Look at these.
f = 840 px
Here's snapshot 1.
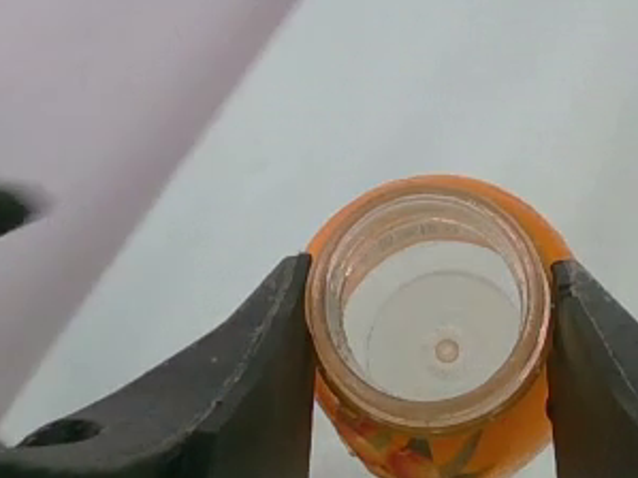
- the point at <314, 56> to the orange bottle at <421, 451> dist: 709 mm
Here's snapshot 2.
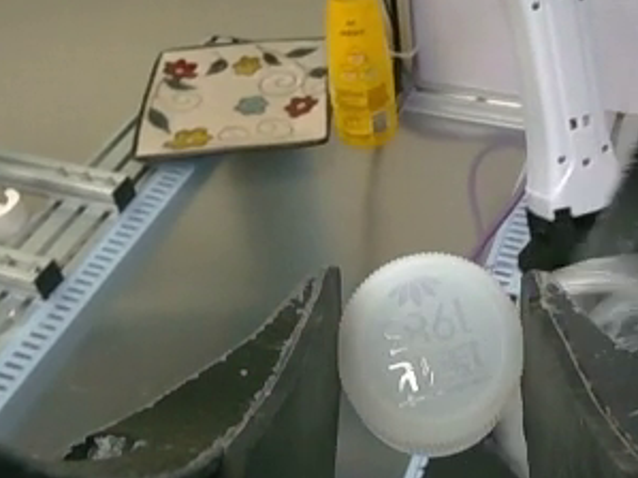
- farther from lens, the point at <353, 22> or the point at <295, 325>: the point at <353, 22>
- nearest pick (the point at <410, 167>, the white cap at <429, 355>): the white cap at <429, 355>
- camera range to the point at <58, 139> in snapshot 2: 1161 mm
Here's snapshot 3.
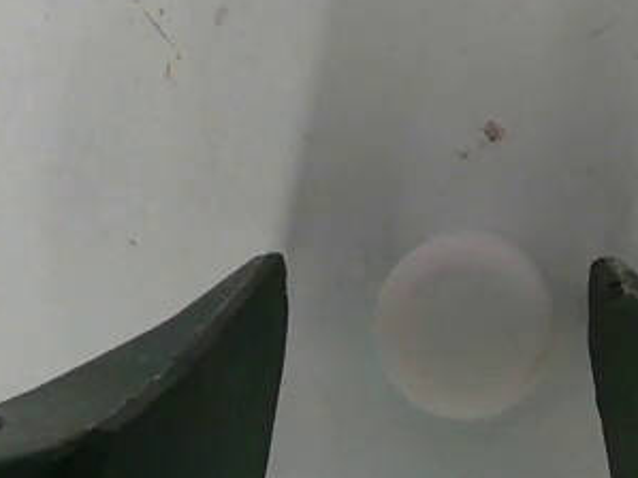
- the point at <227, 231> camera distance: 168 mm
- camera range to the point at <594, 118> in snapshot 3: 149 mm
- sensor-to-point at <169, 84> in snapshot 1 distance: 887 mm
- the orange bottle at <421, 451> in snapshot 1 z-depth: 147 mm
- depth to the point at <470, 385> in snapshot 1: 131 mm
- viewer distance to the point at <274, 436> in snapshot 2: 85 mm
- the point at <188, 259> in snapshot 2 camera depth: 833 mm
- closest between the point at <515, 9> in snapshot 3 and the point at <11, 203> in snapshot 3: the point at <515, 9> in snapshot 3
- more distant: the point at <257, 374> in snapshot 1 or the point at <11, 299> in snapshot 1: the point at <11, 299> in snapshot 1
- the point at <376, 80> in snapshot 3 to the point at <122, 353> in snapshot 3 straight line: 78 mm
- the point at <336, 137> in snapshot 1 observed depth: 745 mm
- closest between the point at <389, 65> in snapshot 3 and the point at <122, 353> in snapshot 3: the point at <122, 353> in snapshot 3
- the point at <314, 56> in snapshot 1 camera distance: 822 mm
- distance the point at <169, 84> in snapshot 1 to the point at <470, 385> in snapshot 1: 798 mm
